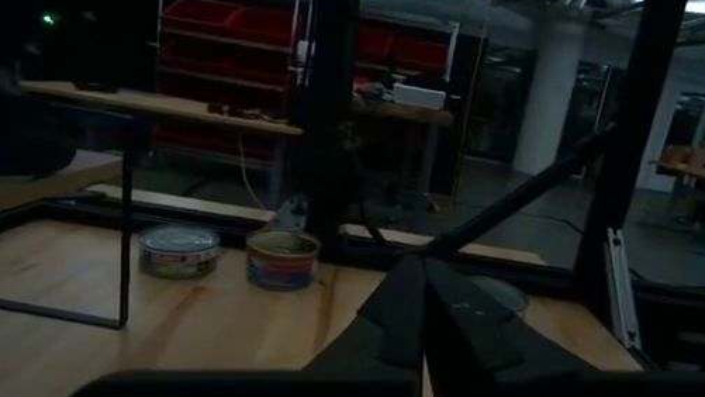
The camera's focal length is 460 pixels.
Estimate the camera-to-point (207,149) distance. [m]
Estimated at 3.5 m.

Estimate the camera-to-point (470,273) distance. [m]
Estimated at 0.6 m.

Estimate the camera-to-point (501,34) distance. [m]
Estimated at 4.4 m.

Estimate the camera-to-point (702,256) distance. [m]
Estimated at 3.4 m.

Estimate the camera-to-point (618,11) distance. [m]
Estimated at 4.3 m.

